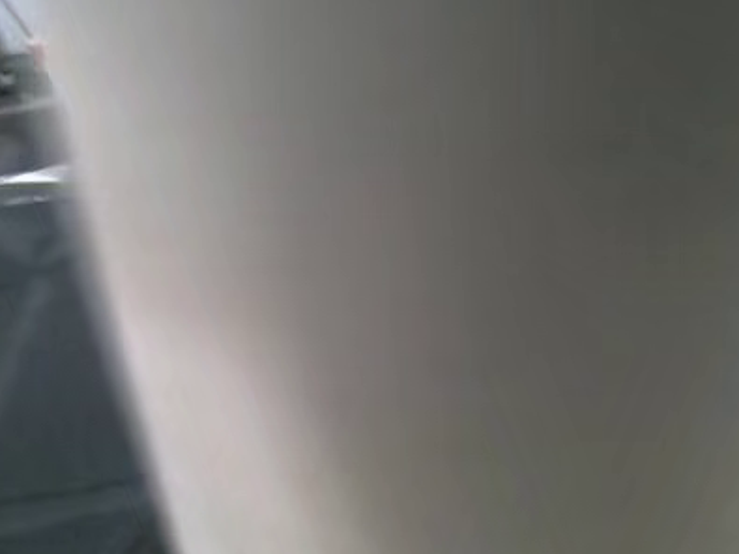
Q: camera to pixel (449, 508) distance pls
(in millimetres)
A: The camera is 51 millimeters from pixel (449, 508).
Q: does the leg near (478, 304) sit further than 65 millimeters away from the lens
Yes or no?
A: no
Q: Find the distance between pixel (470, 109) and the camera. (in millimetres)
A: Its depth is about 41 millimeters.
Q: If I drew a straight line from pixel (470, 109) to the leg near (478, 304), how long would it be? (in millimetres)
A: It's about 11 millimeters.
